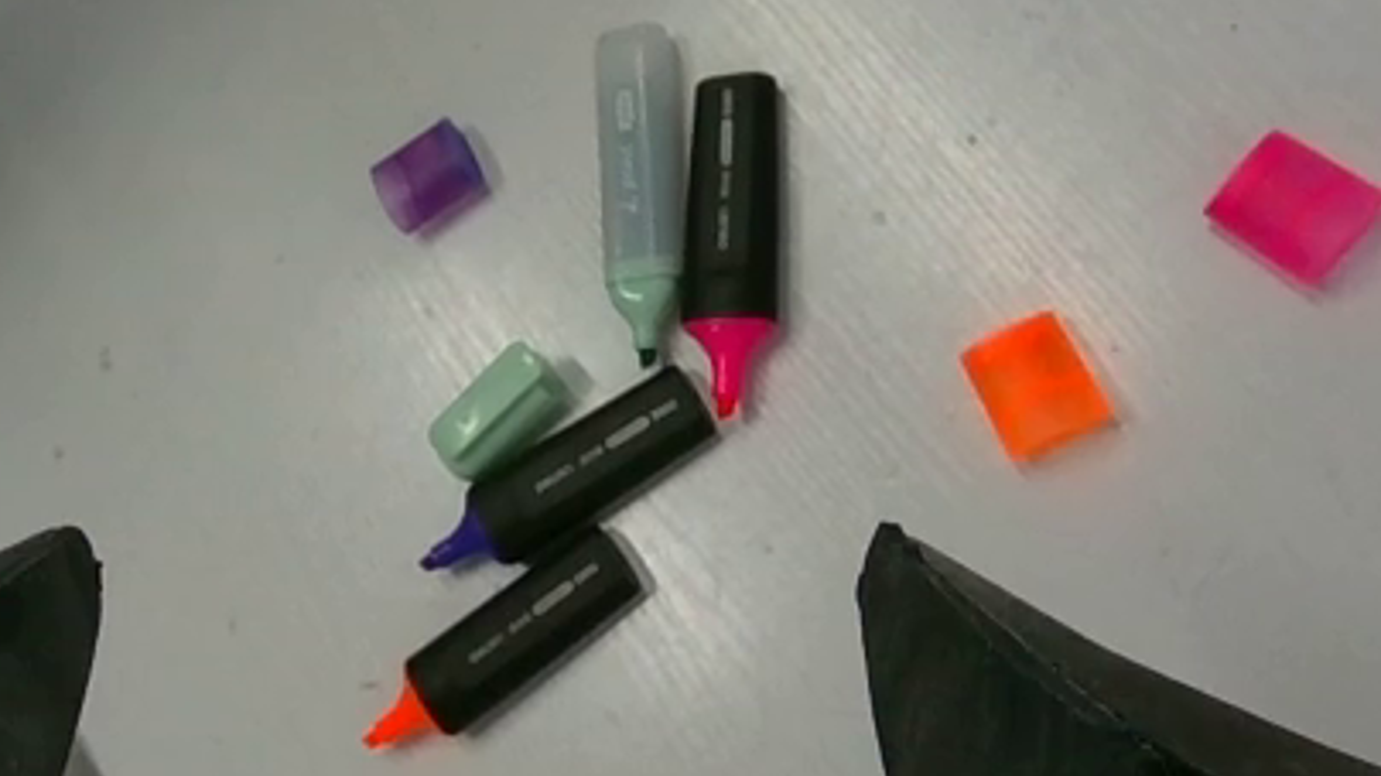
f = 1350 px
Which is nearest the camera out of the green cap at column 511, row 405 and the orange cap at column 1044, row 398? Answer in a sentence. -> The orange cap is the nearer one.
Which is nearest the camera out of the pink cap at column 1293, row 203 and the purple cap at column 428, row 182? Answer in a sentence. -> The pink cap is the nearer one.
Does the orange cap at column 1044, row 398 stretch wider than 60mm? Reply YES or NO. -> NO
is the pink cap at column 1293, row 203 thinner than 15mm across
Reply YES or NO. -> NO
